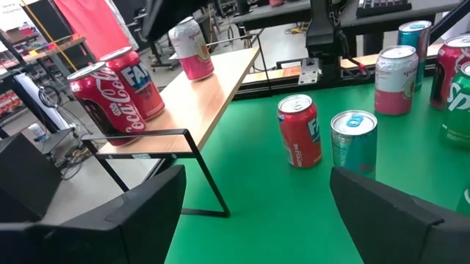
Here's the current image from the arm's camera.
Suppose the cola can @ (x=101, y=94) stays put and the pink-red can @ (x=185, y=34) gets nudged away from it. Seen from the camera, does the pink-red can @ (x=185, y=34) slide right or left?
right
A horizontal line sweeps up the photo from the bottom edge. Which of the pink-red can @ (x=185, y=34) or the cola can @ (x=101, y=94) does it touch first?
the cola can
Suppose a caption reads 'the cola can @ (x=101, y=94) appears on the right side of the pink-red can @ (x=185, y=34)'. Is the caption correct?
no
